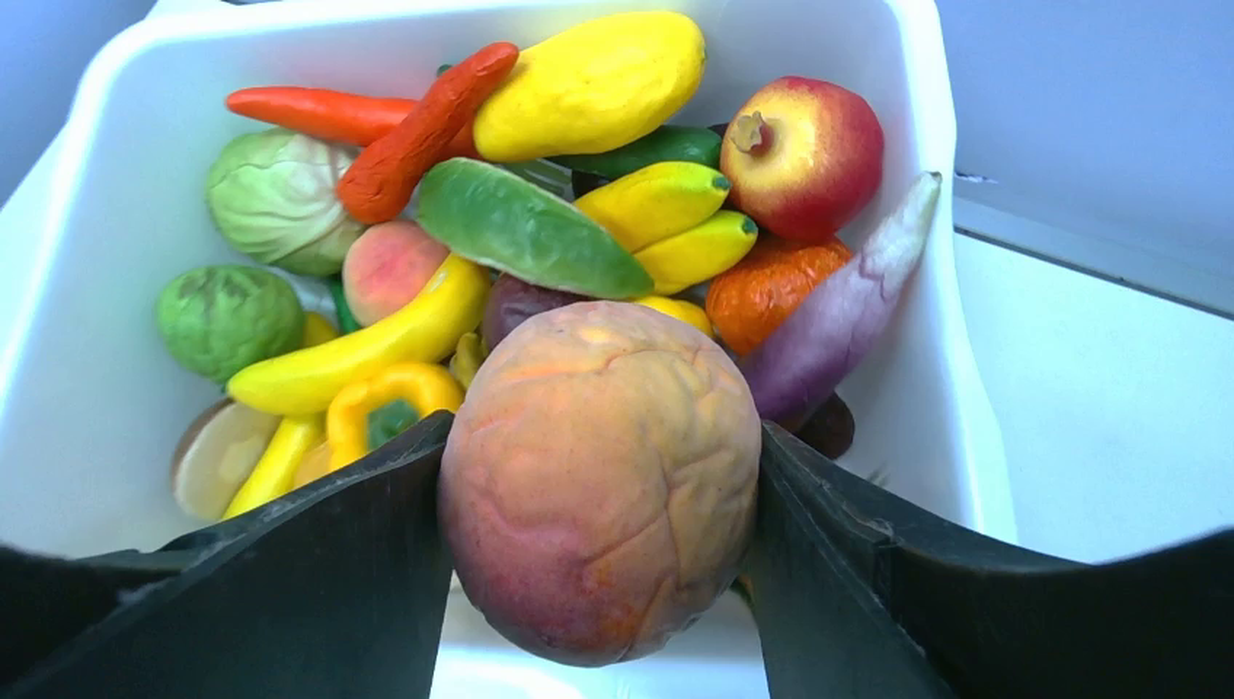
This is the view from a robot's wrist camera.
How far from the camera would you say the tub at x=88, y=393 is? Roughly is fine.
Answer:
~0.31 m.
For a two-finger grasp, how wide is the big peach fruit at x=600, y=437? Roughly is fine.
Answer:
~0.05 m.
From the camera, how far is the big peach fruit at x=600, y=437? Roughly is fine.
Answer:
~0.09 m.
